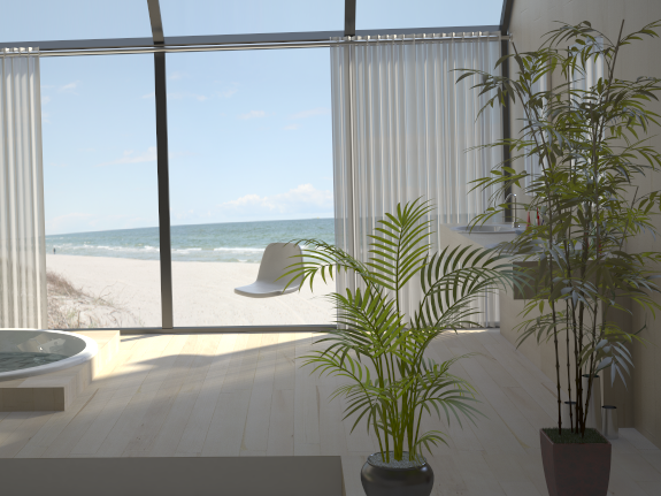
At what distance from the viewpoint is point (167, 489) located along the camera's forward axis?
14.6 ft

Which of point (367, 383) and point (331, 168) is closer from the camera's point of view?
point (367, 383)

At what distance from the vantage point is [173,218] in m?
17.5

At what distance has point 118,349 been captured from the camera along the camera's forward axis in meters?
6.82

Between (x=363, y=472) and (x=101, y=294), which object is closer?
(x=363, y=472)

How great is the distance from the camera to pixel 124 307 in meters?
17.4

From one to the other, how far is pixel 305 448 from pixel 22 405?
1.61 metres

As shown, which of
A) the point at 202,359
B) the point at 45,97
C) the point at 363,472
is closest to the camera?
the point at 363,472

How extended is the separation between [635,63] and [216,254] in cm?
1347

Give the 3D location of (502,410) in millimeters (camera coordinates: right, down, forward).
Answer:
(844, 796, 5213)

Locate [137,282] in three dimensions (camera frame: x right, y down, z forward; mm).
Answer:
(-3336, 600, 17440)

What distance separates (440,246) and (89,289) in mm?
11165

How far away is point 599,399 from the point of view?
15.2ft

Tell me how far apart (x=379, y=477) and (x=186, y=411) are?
6.00ft

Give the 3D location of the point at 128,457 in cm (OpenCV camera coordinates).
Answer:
(-88, 91, 444)

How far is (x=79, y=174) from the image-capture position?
55.7ft

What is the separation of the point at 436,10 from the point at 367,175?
10514 mm

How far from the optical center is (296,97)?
17.4m

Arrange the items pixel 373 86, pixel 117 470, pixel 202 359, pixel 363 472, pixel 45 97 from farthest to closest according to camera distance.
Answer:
pixel 45 97 → pixel 373 86 → pixel 202 359 → pixel 117 470 → pixel 363 472

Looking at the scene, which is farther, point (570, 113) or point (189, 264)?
point (189, 264)

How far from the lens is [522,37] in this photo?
22.4 ft

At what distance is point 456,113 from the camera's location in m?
7.24

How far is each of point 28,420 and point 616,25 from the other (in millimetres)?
3431
